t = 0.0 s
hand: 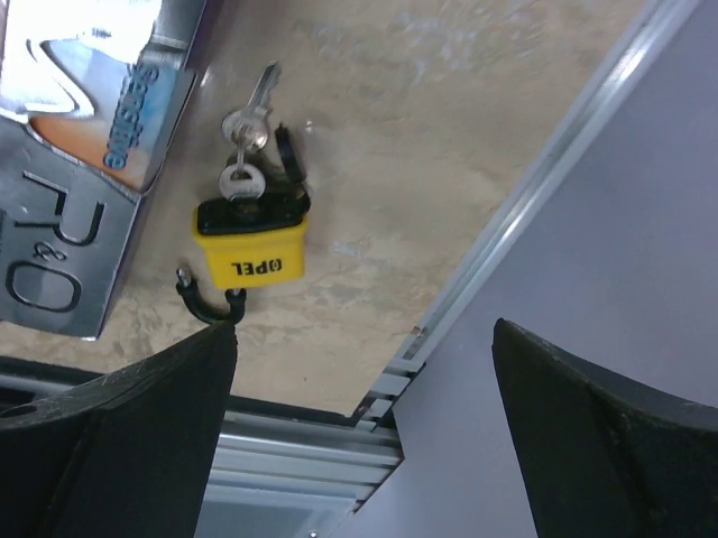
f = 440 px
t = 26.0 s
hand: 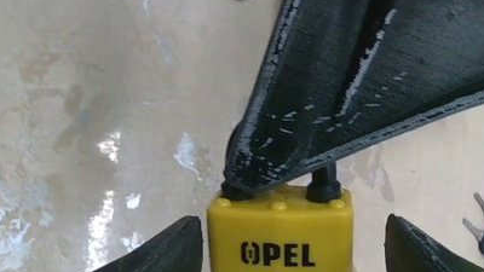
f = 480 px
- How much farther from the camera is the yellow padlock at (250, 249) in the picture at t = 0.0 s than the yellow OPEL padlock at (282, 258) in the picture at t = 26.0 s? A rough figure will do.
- 5 centimetres
